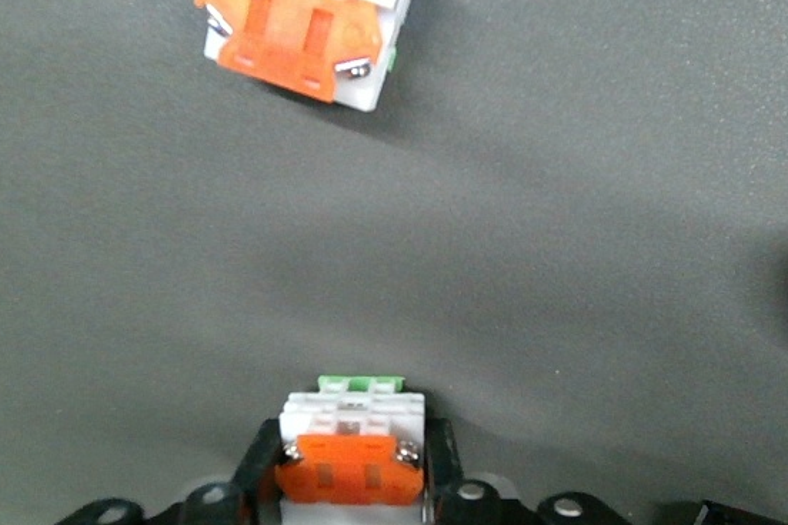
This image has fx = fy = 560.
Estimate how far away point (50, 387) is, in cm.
16.9
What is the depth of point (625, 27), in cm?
12.5
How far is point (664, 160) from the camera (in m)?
0.134
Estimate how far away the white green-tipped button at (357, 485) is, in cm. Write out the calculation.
True size ~ 3.5 cm
Opposite edges: (280, 485), (421, 485)
Size in the image = 421 - 280 = 141 px
Depth = focal length * true size / size in the image = 560 * 3.5 / 141 = 13.9 cm
